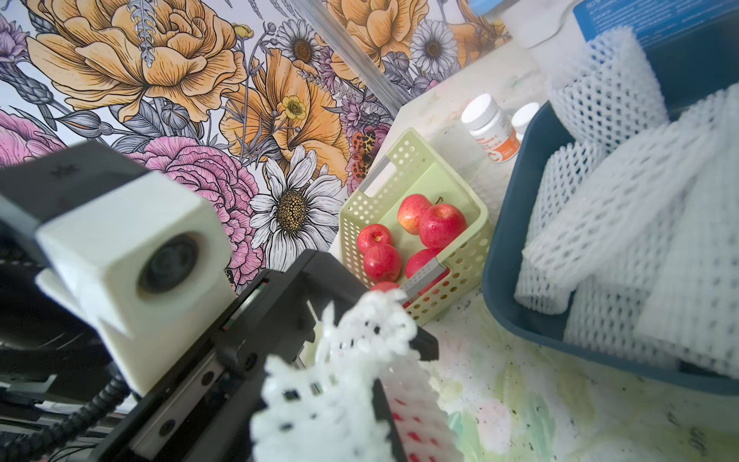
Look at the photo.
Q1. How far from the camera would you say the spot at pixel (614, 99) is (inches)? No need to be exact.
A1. Approx. 8 inches.

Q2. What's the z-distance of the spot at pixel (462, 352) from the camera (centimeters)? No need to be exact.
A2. Approx. 28 centimeters.

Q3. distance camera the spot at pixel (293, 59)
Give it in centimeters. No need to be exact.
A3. Approx. 67 centimeters.

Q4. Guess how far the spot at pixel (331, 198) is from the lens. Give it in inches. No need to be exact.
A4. Approx. 29 inches.

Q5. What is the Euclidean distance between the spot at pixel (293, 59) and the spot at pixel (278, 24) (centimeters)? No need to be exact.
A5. Approx. 8 centimeters.

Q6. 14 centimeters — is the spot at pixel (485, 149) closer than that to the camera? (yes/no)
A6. No.

